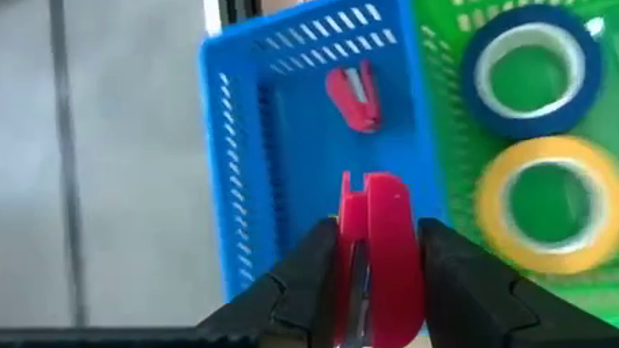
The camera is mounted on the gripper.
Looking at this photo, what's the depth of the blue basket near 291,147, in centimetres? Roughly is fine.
27 centimetres.
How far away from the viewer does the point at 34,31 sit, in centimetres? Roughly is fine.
178 centimetres.
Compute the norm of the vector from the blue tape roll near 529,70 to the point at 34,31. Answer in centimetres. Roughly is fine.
202 centimetres.
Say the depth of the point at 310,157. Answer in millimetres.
262 millimetres.
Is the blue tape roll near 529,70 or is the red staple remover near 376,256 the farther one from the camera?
The blue tape roll.
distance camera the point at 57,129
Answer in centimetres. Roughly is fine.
167 centimetres.
